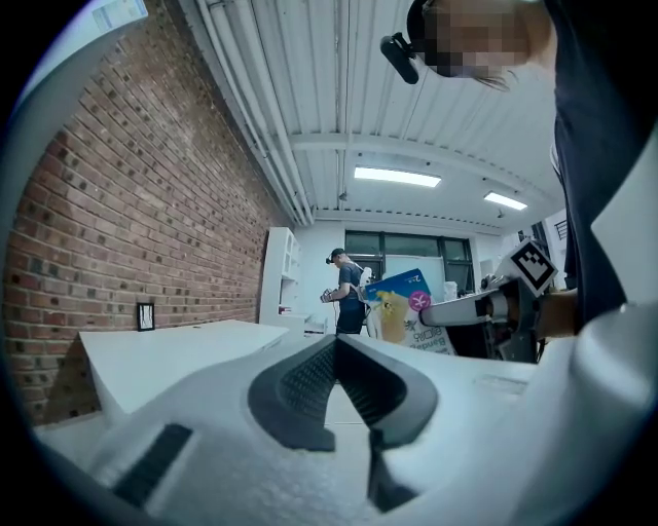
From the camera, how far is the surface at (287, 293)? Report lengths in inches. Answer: approximately 97.7 in
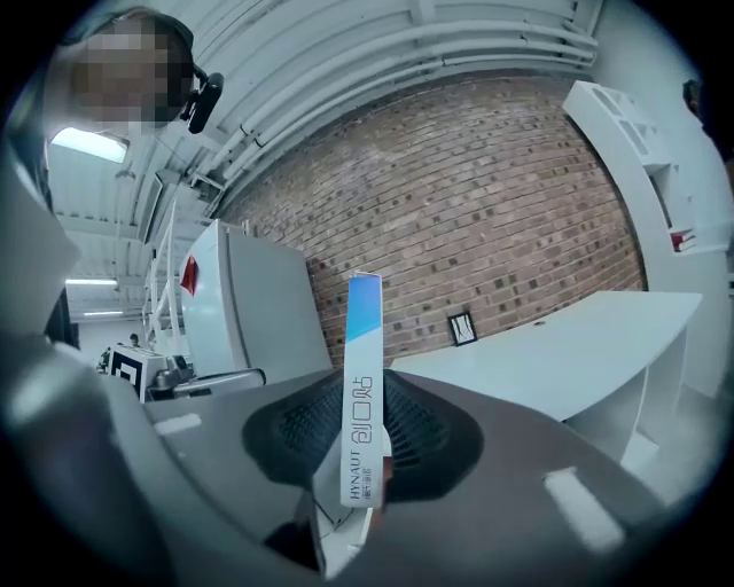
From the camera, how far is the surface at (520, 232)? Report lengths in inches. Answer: approximately 27.0 in
